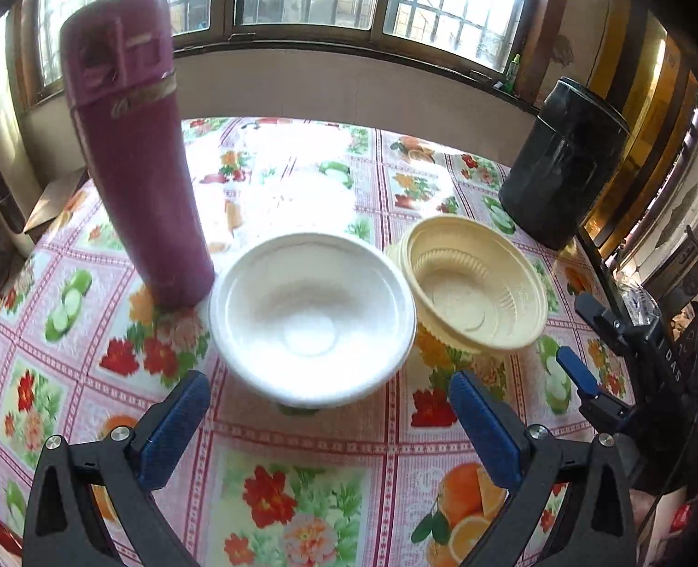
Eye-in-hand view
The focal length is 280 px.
Of the two, the white bowl located at [311, 319] and the surface at [228, 182], which one is farther back?
Answer: The surface at [228, 182].
How far does the surface at [427, 148] lie from the point of view of this shot?
Answer: 17.6 in.
Depth reading at the yellow bowl located at [472, 291]?
Answer: 10.5 in.
Identify the one closer to the camera: the desk located at [297, 484] or the surface at [519, 244].
Answer: The desk located at [297, 484].
So how far away from us is the surface at [471, 95] in this picture?
Answer: 34.7 in.
Tell me how far into the scene the surface at [463, 259] sits, measured from the camera.
Answer: 10.9 in.
